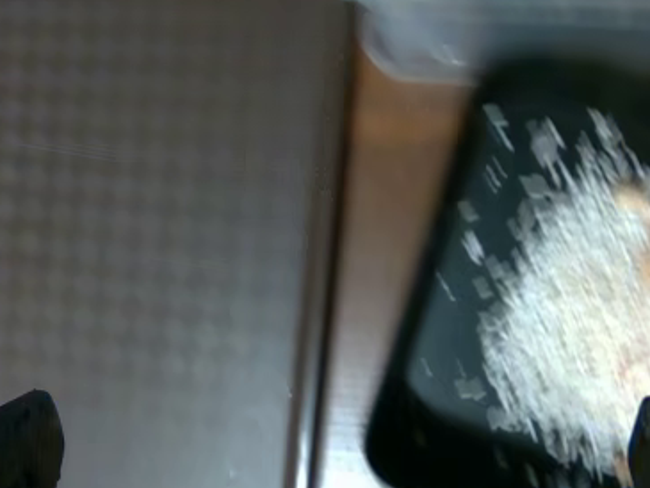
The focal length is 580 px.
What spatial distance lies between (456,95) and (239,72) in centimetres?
10.6

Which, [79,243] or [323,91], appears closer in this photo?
[323,91]

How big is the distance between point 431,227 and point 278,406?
0.382 ft

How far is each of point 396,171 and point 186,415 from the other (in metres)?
0.16

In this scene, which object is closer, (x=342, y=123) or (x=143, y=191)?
(x=342, y=123)

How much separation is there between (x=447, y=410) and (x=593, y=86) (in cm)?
16.0

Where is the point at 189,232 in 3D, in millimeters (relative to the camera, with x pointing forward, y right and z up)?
(294, -68, 6)

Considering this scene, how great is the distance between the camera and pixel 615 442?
254 millimetres

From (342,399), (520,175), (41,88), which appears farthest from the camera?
(41,88)

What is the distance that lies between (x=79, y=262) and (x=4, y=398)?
0.297ft

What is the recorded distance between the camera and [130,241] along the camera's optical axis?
30.2 cm

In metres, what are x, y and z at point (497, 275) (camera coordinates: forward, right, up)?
(0.262, 0.079, -0.014)

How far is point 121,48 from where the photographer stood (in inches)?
11.68

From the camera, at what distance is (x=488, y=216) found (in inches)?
10.32

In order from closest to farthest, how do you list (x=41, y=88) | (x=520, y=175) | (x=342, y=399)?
(x=520, y=175) → (x=342, y=399) → (x=41, y=88)

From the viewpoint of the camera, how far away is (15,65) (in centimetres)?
31.1

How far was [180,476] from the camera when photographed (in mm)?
303

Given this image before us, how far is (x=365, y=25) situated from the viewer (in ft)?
0.87

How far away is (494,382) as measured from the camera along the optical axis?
0.27m

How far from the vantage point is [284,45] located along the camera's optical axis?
0.28m

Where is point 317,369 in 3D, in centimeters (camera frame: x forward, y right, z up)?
(28.3, -0.3, -6.1)

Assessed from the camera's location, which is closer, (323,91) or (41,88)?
(323,91)

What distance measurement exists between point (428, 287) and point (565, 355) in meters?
0.07
